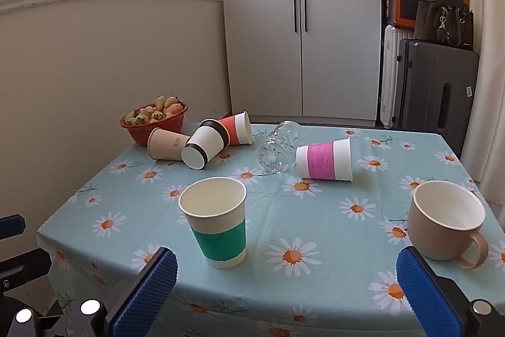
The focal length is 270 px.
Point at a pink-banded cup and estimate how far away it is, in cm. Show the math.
Pixel: (326, 161)
Edges: (295, 163), (351, 159)
Size in the image = sqrt((351 - 295)^2 + (163 - 159)^2) = 56 px
Actual size ≈ 9.2 cm
Distance = focal length * actual size / size in the image = 270 * 9.2 / 56 = 44.4 cm
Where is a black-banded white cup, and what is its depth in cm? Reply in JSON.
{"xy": [205, 146], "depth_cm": 50.9}
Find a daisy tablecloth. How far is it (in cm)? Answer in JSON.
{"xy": [333, 271], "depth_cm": 30.6}
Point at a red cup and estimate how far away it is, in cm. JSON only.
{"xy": [239, 128], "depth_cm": 57.0}
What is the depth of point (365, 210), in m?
0.401
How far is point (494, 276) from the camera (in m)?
0.259
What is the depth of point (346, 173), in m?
0.434
